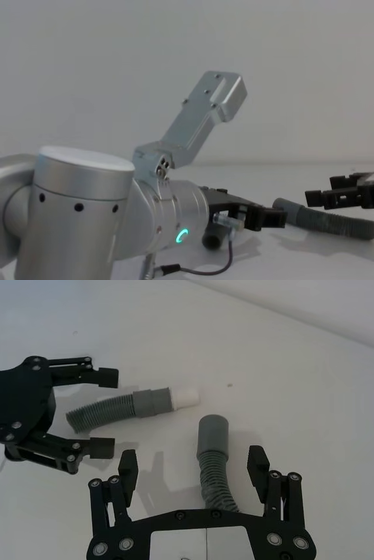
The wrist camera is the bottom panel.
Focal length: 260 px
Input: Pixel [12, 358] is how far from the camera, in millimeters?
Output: 340
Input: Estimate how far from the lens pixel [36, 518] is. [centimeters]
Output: 21
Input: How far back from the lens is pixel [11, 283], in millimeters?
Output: 475
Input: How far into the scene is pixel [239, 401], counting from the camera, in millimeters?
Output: 270
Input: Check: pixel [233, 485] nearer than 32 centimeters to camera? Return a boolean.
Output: True
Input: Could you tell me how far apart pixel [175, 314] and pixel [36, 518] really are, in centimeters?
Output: 30
